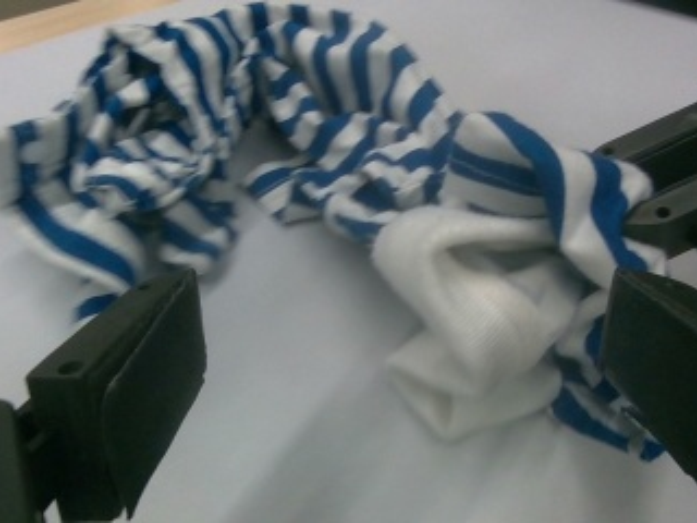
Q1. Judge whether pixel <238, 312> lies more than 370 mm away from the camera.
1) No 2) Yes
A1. 1) No

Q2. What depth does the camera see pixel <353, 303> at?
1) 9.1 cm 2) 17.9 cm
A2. 2) 17.9 cm

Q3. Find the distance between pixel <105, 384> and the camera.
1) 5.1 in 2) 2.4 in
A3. 2) 2.4 in

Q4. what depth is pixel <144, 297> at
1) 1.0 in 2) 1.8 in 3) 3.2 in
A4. 3) 3.2 in

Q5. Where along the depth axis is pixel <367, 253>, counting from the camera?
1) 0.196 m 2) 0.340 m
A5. 1) 0.196 m

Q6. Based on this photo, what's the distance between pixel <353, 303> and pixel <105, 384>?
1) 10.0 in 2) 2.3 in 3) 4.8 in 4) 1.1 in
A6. 3) 4.8 in

